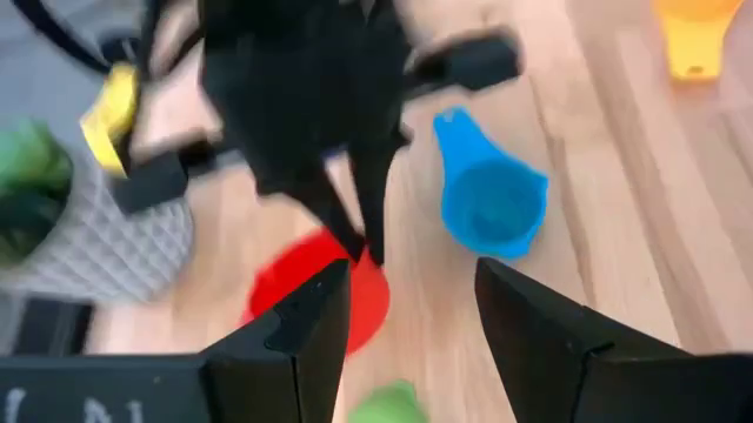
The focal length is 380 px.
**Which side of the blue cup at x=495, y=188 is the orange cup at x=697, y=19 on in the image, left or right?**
right

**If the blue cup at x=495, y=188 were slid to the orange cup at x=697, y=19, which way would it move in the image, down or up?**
up

